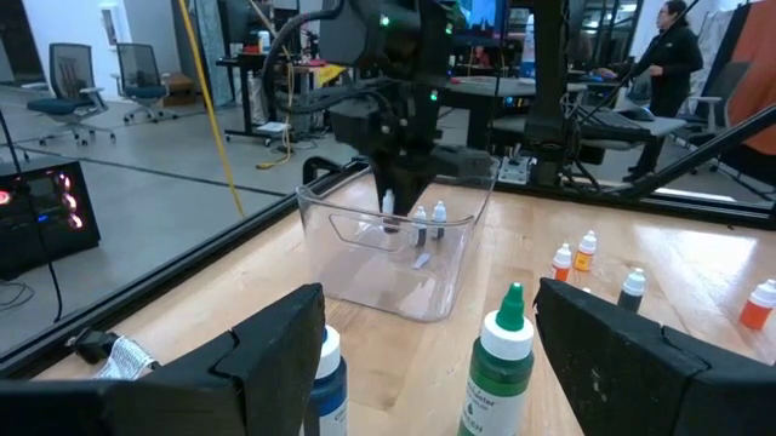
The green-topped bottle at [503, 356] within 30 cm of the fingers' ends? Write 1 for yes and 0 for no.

1

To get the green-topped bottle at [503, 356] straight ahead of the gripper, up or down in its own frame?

down

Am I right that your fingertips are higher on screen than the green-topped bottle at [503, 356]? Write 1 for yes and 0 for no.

1

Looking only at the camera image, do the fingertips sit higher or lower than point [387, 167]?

lower

